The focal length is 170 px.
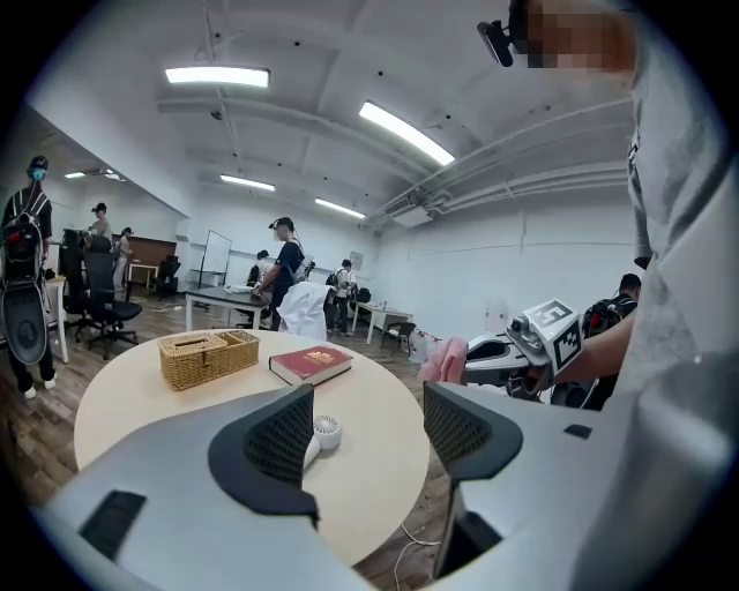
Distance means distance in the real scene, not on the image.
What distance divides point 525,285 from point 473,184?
74.02 inches

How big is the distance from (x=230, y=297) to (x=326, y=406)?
5.741 feet

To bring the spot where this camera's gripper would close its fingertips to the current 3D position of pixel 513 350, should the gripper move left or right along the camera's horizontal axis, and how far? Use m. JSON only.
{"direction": "right", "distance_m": 0.204}

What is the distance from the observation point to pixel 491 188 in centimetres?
185.0

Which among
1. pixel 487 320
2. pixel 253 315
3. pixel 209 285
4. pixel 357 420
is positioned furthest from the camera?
pixel 209 285

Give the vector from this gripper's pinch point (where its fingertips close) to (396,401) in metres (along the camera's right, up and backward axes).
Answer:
(0.084, -0.280, -0.414)

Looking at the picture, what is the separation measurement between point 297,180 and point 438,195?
320.4cm

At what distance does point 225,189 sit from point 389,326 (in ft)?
18.538

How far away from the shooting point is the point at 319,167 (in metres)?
3.193

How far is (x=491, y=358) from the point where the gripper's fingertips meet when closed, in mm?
195

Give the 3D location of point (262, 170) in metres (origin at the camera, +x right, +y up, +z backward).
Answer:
(-2.469, 3.032, -3.155)

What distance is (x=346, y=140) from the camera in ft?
7.496

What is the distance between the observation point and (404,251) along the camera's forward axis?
4.474 metres

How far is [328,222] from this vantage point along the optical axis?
4978 millimetres

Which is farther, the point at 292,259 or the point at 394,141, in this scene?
the point at 394,141

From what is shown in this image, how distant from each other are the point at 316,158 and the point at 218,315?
3818 mm

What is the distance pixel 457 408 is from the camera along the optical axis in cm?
6.1

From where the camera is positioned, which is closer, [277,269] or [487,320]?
[277,269]

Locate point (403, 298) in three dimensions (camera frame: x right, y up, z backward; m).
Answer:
(0.847, 0.034, -4.183)

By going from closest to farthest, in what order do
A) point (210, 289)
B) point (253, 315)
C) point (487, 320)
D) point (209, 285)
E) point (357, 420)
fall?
point (357, 420) < point (210, 289) < point (487, 320) < point (253, 315) < point (209, 285)

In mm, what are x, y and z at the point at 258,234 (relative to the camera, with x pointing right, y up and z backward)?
(-3072, 1812, -4231)

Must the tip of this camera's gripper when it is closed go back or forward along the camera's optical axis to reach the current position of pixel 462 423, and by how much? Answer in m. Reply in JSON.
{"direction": "back", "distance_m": 0.054}

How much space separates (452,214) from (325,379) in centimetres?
382.7

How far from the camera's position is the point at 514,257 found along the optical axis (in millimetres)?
2041

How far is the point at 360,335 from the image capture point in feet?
13.620

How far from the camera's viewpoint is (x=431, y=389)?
8.6 cm

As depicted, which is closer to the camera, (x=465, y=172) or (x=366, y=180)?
(x=465, y=172)
